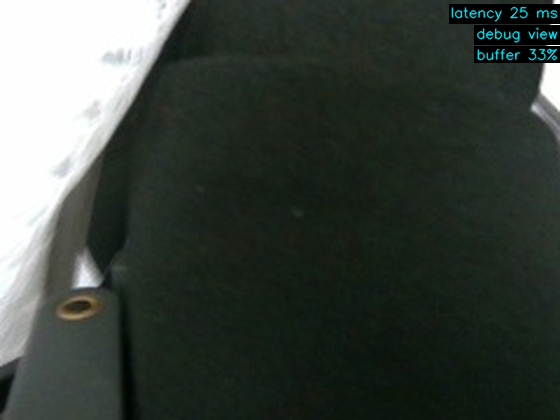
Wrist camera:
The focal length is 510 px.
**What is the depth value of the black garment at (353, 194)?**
6.6 cm

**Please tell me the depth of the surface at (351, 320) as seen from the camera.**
6.1 cm

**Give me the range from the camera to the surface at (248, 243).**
6.5 cm

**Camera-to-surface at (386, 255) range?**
6.3 cm

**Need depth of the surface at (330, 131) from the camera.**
6.8 cm

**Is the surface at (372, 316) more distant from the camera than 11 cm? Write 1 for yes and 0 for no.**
0

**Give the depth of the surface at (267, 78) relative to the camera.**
7.1 cm

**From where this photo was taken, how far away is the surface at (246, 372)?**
6.1 cm

